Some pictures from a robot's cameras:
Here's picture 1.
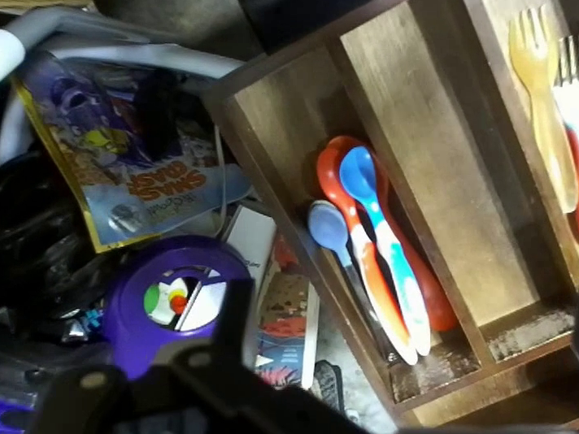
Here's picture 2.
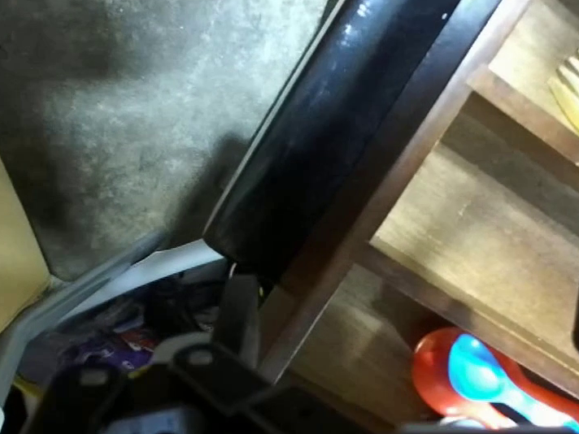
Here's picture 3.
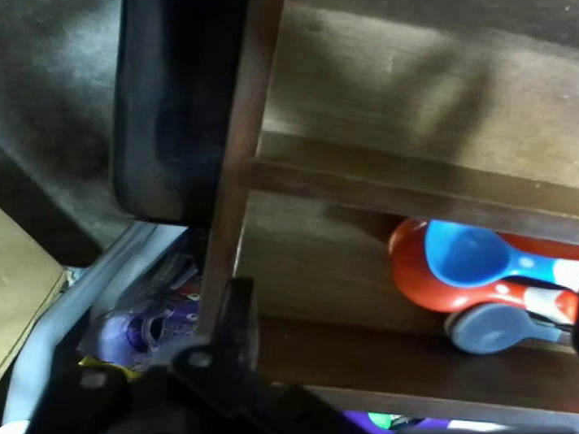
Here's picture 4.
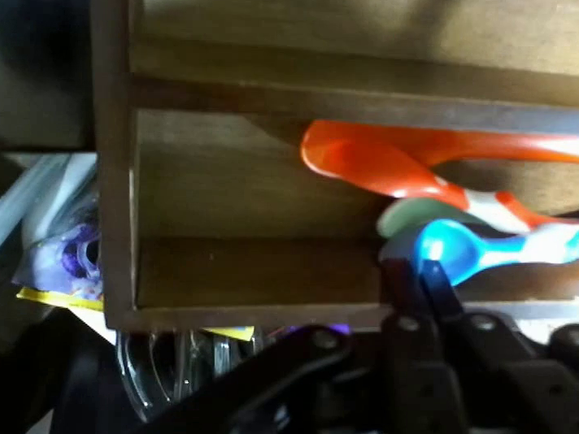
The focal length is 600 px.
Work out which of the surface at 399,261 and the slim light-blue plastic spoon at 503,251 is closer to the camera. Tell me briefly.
The surface at 399,261 is in front.
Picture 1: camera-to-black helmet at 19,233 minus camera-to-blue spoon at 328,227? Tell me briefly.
The black helmet at 19,233 is farther by 368 millimeters.
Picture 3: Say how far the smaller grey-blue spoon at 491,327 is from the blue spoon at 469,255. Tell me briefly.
Somewhere around 38 millimeters.
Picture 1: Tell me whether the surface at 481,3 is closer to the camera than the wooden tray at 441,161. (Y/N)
Y
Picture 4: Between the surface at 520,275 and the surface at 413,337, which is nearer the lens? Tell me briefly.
The surface at 413,337.
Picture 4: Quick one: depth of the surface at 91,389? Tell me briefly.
Roughly 724 millimeters.
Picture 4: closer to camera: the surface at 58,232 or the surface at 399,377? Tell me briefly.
The surface at 399,377 is closer to the camera.
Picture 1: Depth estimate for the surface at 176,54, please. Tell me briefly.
About 782 millimeters.
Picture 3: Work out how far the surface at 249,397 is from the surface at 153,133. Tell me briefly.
It's about 129 millimeters.
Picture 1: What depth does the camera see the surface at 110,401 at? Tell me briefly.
102 millimeters.
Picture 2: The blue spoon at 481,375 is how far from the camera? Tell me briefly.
It's about 242 millimeters away.
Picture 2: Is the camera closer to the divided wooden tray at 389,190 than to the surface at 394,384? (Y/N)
Y
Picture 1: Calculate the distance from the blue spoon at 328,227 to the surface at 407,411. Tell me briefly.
My estimate is 132 millimeters.
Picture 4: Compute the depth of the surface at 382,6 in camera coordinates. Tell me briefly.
186 millimeters.
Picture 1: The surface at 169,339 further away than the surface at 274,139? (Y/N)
Y
